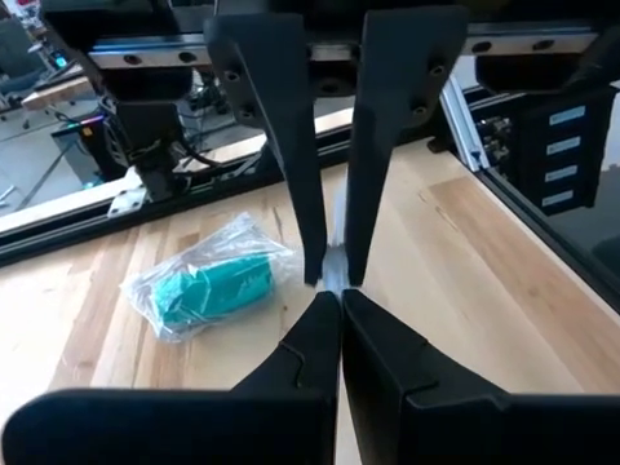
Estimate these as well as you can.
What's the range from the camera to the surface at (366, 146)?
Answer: 12.5 cm.
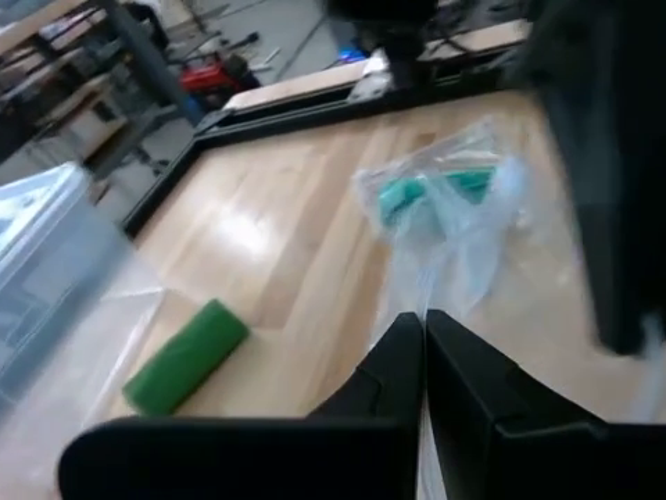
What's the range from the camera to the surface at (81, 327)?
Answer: 46.2 cm.
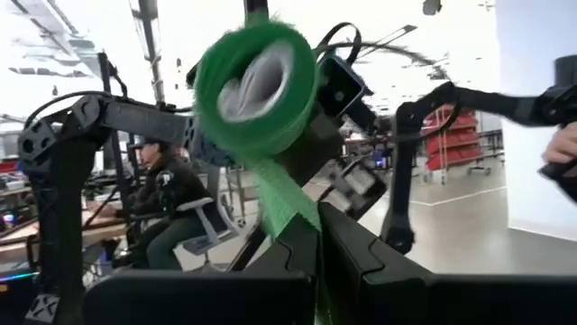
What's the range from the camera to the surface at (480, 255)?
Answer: 244.5 cm.
